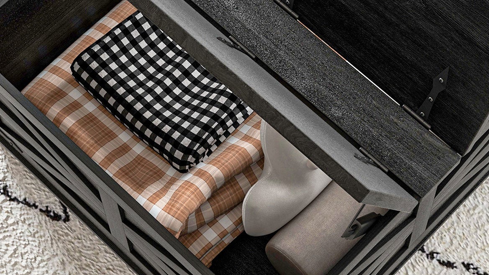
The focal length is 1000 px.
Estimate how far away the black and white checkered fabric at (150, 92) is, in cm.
169.2
